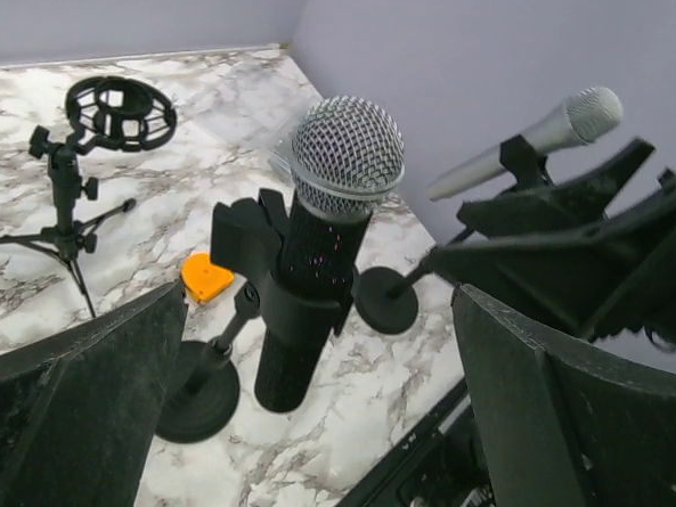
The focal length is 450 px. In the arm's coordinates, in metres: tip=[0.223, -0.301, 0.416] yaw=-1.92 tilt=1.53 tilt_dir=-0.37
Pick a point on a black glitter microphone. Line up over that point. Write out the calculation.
Black glitter microphone: pixel (342, 153)
Going straight down, the gripper lands at: (149, 478)
Gap right in the picture ≈ 0.004 m
Gap up in the picture ≈ 0.059 m
Picture right, in the arm's axes = (cos(yaw), sin(yaw)) = (cos(-1.92), sin(-1.92)) = (-0.342, -0.940)
Picture up, in the arm's axes = (-sin(yaw), cos(yaw)) = (0.940, -0.342)
Move = gap right × picture right + gap up × picture up = 0.004 × (-0.342, -0.940) + 0.059 × (0.940, -0.342) = (0.054, -0.024) m
New position = tip + move = (0.223, -0.301) + (0.054, -0.024) = (0.277, -0.325) m
Distance to move = √(0.054² + (-0.024)²) = 0.059 m
Lined up before moving (within 0.02 m)? 0.059 ≥ 0.02, so no
